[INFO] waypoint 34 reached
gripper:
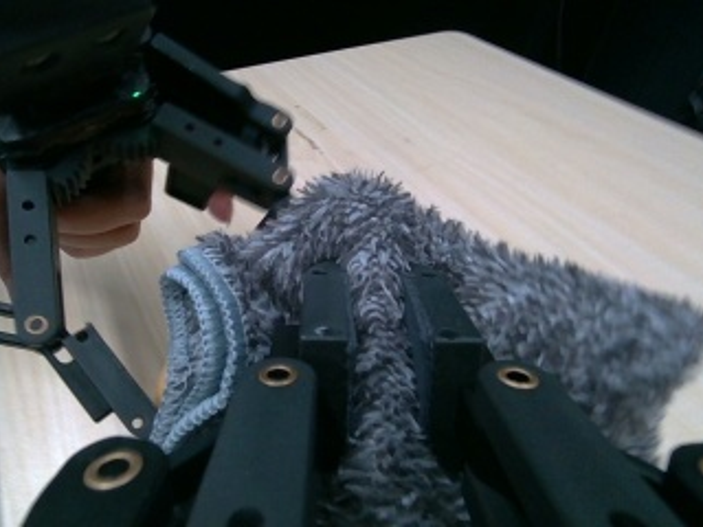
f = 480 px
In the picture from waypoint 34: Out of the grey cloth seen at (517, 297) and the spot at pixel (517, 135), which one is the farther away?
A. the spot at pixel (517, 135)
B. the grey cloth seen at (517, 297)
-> A.
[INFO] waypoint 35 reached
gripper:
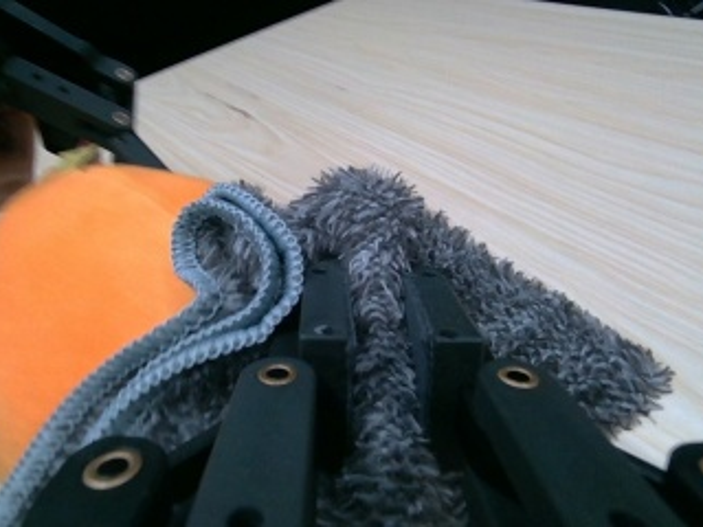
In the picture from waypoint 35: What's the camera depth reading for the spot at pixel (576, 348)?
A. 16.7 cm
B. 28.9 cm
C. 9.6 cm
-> C.
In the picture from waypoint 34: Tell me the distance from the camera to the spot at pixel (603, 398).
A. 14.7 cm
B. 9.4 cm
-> B.
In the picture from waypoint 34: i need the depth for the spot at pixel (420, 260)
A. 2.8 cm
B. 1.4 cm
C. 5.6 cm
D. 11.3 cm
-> D.
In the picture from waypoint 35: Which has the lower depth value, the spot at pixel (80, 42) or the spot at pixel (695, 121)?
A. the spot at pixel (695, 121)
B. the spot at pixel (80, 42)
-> B.
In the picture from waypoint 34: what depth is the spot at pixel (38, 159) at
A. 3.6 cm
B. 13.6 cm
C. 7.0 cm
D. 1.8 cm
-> B.
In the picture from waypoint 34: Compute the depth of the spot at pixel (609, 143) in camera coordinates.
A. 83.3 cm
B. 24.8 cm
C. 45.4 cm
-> C.
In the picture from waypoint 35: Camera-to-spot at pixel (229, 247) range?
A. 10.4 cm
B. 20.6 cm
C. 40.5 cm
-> A.
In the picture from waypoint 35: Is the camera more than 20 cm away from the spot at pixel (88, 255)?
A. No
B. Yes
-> A.
